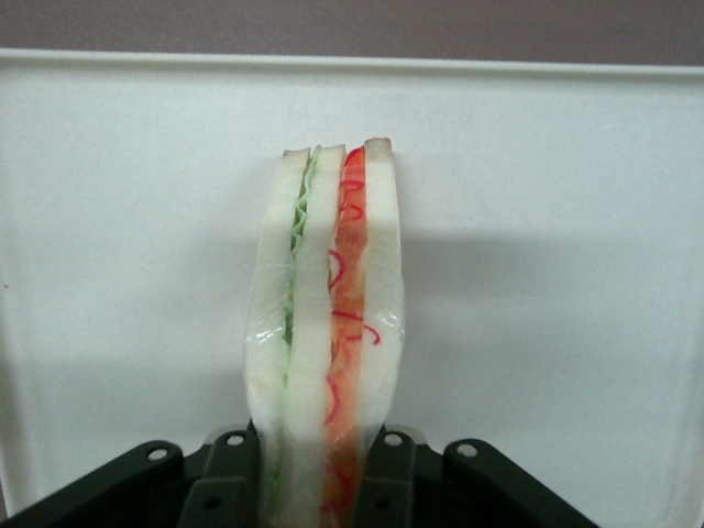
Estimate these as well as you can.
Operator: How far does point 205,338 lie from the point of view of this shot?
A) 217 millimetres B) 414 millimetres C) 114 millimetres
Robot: A) 217 millimetres
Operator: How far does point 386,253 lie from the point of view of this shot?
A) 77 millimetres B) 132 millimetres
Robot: B) 132 millimetres
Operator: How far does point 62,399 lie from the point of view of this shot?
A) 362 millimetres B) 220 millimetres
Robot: B) 220 millimetres
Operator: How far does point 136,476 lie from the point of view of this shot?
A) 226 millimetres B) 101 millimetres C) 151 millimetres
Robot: B) 101 millimetres
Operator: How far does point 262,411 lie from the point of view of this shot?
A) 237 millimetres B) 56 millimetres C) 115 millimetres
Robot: C) 115 millimetres
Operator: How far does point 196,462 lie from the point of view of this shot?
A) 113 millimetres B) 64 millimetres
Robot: A) 113 millimetres
